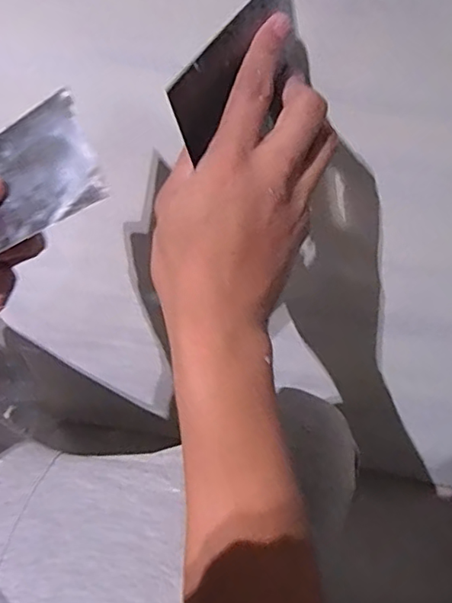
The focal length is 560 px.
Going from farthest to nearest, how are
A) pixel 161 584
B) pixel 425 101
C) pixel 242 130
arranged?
pixel 161 584 → pixel 425 101 → pixel 242 130

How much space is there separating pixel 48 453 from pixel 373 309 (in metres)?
0.325

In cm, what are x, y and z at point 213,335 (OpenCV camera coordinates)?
(-0.6, 1.8, 30.7)

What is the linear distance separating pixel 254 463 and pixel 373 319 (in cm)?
29.0

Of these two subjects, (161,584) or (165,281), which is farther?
(161,584)

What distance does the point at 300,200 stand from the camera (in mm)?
308

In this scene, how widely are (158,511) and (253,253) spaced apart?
25.1 centimetres

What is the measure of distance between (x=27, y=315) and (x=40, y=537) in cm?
28.9

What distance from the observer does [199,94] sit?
28.6 cm

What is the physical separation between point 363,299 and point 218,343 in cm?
27.0

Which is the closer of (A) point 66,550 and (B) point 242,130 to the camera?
(B) point 242,130

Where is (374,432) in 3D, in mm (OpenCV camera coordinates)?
(205, 179, 758)

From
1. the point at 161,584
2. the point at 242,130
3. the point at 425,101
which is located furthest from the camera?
the point at 161,584

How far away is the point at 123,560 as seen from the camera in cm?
43.4

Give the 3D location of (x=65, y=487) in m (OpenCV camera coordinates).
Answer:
(-0.126, 0.147, 0.453)

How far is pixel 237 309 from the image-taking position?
0.302 m

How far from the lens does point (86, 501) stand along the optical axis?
448 mm

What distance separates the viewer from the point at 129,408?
989 mm

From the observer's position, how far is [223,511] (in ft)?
1.019

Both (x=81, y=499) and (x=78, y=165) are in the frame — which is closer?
(x=78, y=165)

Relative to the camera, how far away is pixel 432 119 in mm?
396

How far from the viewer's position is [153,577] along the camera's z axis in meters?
0.432

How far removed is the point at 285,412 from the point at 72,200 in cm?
27.2
